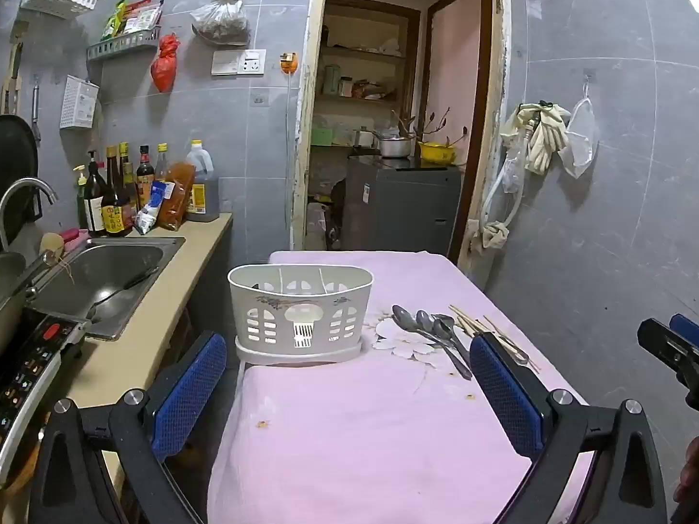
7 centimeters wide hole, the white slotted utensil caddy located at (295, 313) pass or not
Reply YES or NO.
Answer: NO
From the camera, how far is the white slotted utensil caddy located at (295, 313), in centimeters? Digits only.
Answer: 35.2
